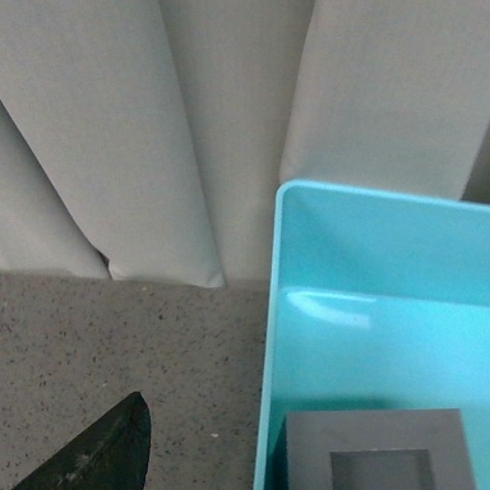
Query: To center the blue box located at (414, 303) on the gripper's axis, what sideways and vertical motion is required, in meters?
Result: right by 0.07 and down by 0.12
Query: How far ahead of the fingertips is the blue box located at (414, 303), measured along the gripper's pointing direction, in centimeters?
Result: 26
